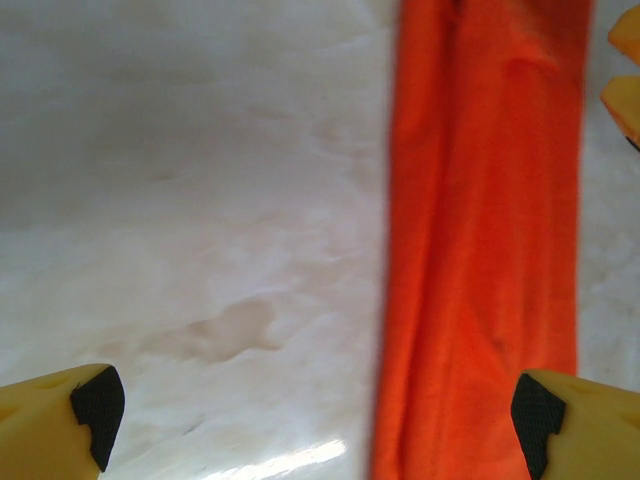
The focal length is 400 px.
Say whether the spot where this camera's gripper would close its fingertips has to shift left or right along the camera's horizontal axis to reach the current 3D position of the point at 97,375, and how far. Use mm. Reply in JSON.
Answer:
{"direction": "left", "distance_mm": 48}

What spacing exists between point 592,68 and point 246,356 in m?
0.34

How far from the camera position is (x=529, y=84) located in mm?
253

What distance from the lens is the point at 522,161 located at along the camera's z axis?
25.7cm

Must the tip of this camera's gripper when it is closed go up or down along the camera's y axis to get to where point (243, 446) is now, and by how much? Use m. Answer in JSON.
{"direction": "down", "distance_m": 0.061}

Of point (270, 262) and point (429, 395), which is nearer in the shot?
point (270, 262)

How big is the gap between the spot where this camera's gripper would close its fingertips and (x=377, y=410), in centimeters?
13.8

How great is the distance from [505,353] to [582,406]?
0.20 metres

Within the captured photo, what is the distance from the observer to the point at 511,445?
24.7 cm

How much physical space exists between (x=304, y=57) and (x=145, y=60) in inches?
3.03

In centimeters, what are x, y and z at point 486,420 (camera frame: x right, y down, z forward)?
(10.6, 10.9, 24.0)

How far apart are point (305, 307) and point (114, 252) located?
91 mm

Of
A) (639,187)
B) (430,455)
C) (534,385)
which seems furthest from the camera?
(639,187)

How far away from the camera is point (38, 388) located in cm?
7.8

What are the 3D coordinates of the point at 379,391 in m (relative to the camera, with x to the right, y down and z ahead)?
(0.036, 0.081, 0.214)

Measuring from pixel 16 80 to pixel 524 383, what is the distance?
196 mm

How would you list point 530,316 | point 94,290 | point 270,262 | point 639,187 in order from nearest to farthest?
point 94,290 → point 270,262 → point 530,316 → point 639,187

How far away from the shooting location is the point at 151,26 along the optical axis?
169 millimetres

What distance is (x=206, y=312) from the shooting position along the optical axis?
0.18m

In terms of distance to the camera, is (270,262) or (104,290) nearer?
(104,290)

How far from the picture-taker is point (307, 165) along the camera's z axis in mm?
200

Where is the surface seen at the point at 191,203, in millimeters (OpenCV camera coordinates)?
(-54, -18, 175)

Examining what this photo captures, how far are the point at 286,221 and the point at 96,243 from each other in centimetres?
8.4

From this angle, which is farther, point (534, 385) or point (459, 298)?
point (459, 298)

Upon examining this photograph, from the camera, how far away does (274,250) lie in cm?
19.2

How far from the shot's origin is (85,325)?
15.6cm

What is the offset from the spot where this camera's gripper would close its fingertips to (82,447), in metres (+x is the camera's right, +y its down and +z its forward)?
(-0.049, 0.008, -0.013)
